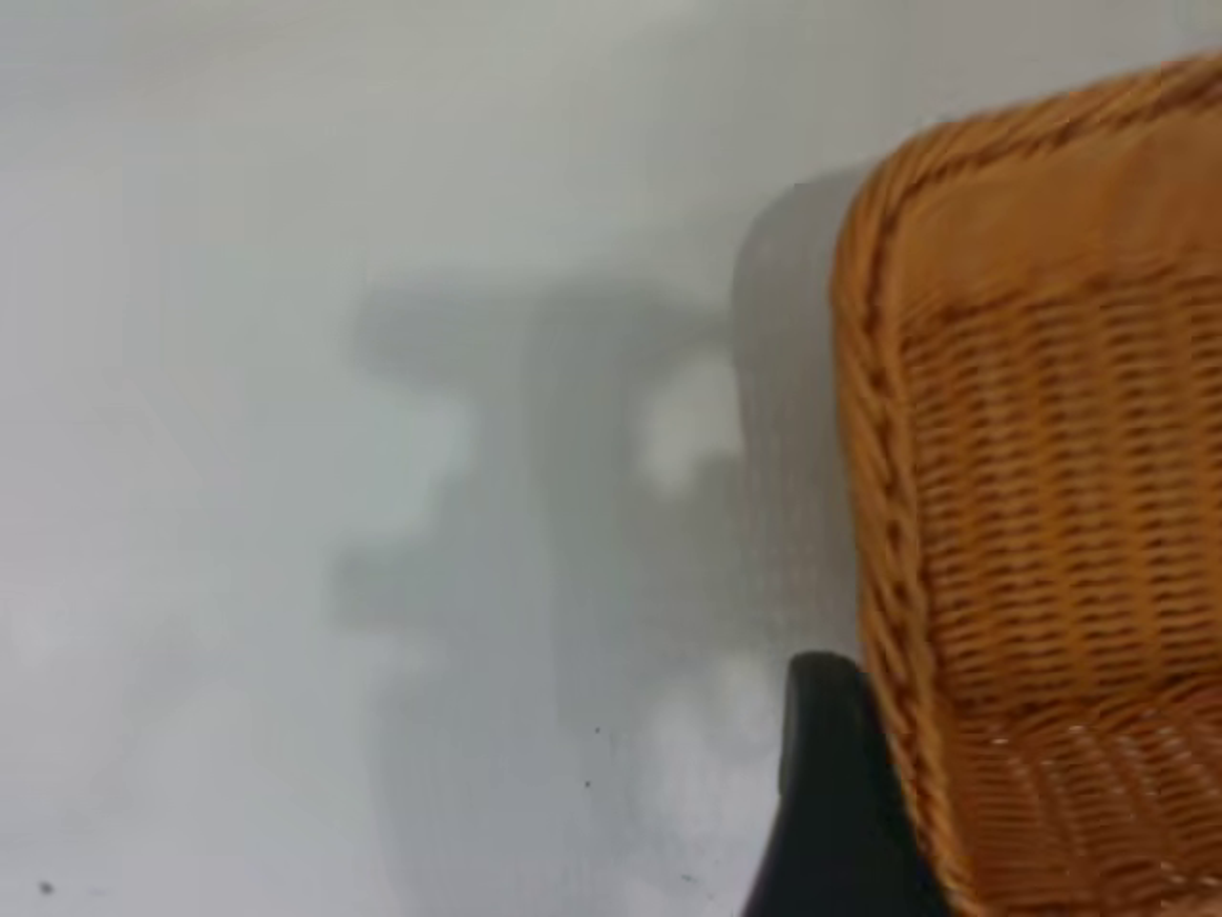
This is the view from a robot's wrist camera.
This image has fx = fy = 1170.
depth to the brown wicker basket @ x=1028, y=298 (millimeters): 354
